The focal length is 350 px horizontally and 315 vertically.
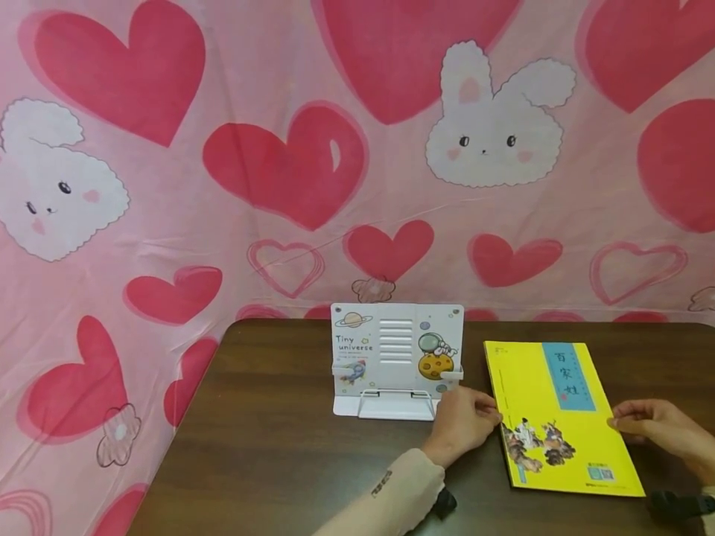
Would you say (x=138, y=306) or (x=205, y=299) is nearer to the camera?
(x=138, y=306)

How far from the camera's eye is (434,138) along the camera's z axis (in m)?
0.484

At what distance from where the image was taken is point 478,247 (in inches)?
23.75

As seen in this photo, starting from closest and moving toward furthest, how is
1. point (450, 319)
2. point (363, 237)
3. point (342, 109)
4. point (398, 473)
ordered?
point (398, 473), point (342, 109), point (450, 319), point (363, 237)

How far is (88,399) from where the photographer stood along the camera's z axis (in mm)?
413

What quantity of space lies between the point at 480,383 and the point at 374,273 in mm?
319

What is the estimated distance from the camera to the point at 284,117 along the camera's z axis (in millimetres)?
487

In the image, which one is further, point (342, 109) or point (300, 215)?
point (300, 215)

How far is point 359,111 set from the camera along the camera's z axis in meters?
0.460

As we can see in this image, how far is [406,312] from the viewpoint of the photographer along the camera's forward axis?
0.548m

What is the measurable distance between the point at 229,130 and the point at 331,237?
0.246 meters

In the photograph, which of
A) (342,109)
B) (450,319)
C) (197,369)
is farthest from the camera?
(197,369)

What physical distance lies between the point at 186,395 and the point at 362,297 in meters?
0.388

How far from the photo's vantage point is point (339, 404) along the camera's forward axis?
59.2cm

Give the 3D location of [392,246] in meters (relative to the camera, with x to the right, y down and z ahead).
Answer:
(0.061, -0.043, 0.612)

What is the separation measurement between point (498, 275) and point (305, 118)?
1.463 feet

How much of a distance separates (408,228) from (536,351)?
32.2 cm

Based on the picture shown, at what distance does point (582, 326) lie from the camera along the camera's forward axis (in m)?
0.711

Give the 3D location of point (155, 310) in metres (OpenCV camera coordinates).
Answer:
(-0.337, 0.078, 0.572)

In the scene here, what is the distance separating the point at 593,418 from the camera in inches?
20.45

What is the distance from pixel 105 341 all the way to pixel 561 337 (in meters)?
0.787

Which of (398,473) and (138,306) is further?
(138,306)

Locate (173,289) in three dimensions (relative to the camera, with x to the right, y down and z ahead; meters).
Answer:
(-0.310, 0.041, 0.576)
